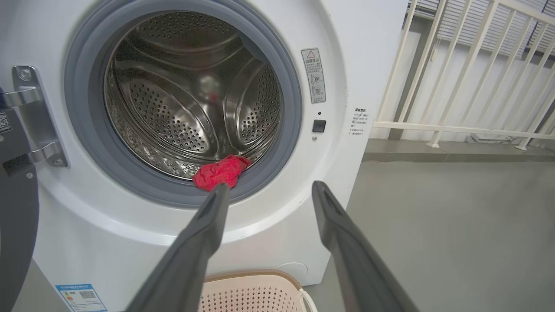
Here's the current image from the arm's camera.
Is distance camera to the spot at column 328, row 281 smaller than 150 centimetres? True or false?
true
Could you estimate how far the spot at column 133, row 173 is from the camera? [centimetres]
roughly 34.6 centimetres
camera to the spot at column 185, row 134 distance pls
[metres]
roughly 0.684 metres
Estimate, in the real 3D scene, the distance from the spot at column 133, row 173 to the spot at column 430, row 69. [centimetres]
roughly 193.2 centimetres
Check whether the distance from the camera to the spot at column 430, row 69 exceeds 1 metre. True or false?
true
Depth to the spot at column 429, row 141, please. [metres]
roughly 1.694 metres
